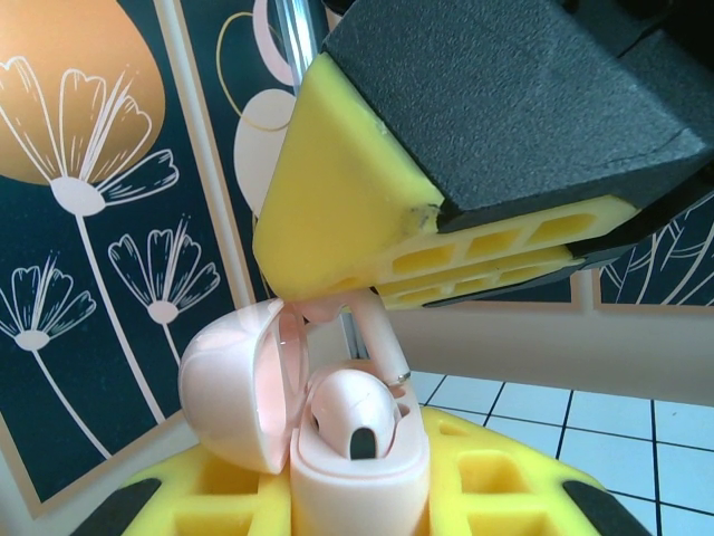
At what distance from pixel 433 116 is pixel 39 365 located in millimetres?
532

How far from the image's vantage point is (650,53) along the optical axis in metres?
0.066

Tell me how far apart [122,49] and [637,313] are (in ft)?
2.579

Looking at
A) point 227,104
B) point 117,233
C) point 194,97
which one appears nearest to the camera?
point 117,233

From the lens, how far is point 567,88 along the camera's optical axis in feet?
0.197

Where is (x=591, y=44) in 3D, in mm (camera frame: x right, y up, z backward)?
(33, 32, -61)

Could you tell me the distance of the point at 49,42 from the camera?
1.531 ft

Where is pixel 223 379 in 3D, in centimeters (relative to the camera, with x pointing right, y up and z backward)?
(-1.9, -1.6, -6.3)

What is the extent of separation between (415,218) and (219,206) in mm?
635

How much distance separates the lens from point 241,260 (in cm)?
68.7

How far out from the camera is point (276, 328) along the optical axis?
0.252 ft

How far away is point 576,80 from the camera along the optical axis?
0.198 feet

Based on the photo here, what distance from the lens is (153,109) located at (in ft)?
1.858

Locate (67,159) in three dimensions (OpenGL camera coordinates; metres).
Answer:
(-0.316, 0.122, -0.480)

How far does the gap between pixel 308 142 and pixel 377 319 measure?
3.4cm

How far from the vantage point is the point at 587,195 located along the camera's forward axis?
60mm

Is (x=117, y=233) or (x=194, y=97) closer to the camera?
(x=117, y=233)

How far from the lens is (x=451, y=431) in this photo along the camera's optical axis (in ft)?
0.257

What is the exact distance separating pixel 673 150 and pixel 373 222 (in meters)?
0.040

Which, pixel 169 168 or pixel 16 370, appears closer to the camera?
pixel 16 370

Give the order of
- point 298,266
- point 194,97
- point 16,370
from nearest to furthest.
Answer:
1. point 298,266
2. point 16,370
3. point 194,97

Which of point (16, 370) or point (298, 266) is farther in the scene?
point (16, 370)
